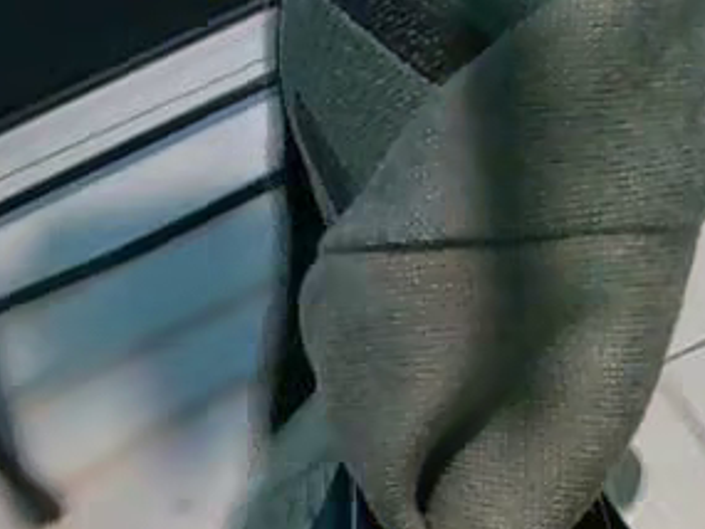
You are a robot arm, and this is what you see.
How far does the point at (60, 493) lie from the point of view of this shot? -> ~90.2cm
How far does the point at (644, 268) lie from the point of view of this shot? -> ~7.3cm
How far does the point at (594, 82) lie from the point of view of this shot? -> ~7.0cm
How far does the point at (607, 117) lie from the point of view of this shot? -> ~7.1cm
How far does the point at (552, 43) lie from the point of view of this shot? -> ~7.1cm
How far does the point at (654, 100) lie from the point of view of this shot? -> ~7.1cm
